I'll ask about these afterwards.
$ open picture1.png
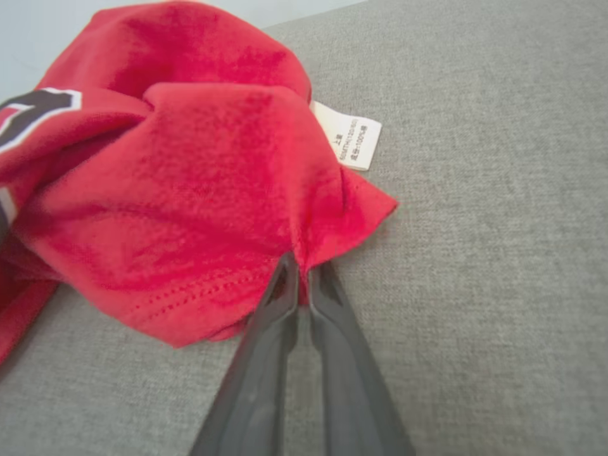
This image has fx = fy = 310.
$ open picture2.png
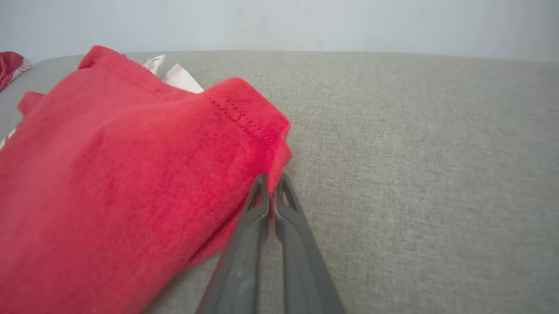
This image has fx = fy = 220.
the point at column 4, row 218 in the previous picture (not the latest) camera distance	0.100 m
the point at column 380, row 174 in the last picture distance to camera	0.119 m
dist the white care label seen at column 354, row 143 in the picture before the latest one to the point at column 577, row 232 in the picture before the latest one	0.085 m
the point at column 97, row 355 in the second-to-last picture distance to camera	0.120 m
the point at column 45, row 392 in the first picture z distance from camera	0.120 m
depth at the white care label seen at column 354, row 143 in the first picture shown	0.136 m
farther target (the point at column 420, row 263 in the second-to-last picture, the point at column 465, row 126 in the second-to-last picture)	The point at column 465, row 126 in the second-to-last picture
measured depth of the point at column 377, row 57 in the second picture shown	0.207 m
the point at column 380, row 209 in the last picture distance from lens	0.108 m
